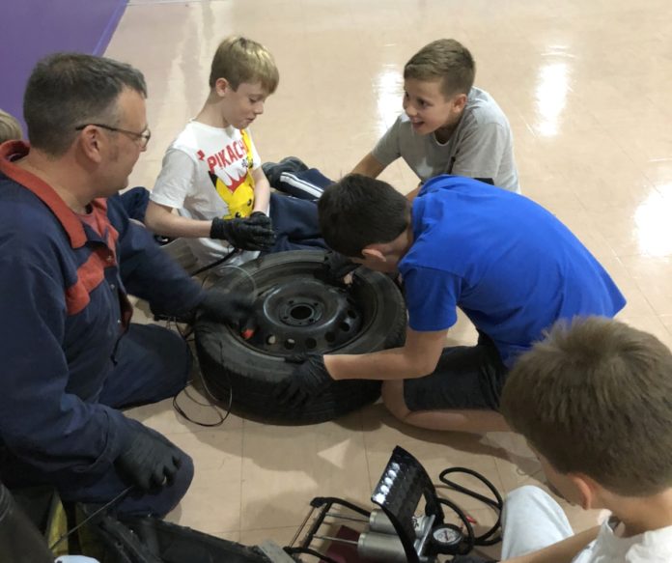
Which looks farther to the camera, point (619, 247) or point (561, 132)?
point (561, 132)

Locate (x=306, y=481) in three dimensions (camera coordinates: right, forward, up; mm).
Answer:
(-93, 2021, -634)

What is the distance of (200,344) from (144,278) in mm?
306

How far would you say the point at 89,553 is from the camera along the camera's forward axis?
1690 millimetres

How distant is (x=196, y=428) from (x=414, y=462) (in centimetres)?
88

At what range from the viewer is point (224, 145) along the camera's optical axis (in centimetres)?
246

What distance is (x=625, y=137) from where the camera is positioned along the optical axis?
11.7 ft

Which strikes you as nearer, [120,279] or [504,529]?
[504,529]

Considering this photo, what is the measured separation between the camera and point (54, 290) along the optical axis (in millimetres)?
1510

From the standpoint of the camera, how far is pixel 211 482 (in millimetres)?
2043

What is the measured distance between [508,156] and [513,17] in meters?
3.16

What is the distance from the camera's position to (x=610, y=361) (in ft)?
3.33

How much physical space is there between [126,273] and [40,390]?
0.76 metres

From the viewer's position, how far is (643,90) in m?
4.02

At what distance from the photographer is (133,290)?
2301mm

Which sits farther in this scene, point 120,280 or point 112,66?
point 120,280

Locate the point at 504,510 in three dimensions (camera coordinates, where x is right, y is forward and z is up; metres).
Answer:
(0.44, 1.68, -0.60)

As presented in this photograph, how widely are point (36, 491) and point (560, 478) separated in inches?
52.5

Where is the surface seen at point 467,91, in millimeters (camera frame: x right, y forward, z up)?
(485, 2348, 700)

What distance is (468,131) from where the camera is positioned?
2369 mm

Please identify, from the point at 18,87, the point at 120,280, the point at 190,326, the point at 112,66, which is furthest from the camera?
the point at 18,87

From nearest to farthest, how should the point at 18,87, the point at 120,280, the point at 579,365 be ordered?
the point at 579,365 < the point at 120,280 < the point at 18,87

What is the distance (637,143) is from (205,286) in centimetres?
247
